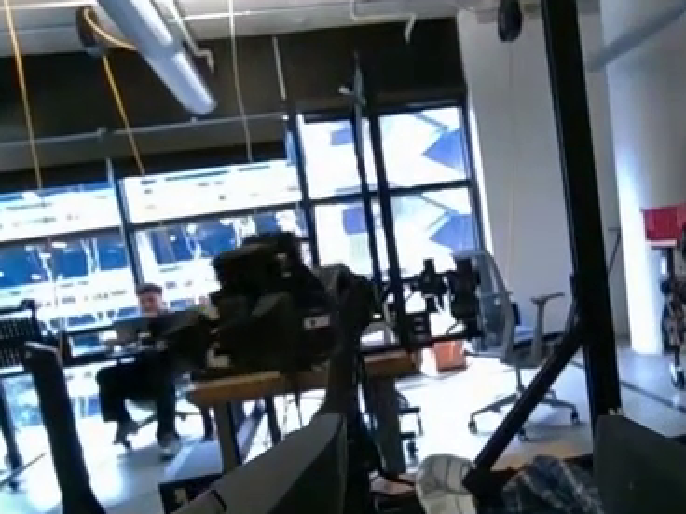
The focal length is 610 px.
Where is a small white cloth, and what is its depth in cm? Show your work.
Pixel: (444, 498)
Edge pixels: (416, 493), (462, 487)
Apparent size = √((462 − 416)² + (493 − 487)²) = 46 px
Actual size ≈ 5.4 cm
Distance from the camera = focal length × actual size ÷ apparent size = 610 × 5.4 ÷ 46 = 71.6 cm
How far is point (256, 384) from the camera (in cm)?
200.5
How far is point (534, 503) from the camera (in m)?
0.638
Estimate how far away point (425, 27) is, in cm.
445.5
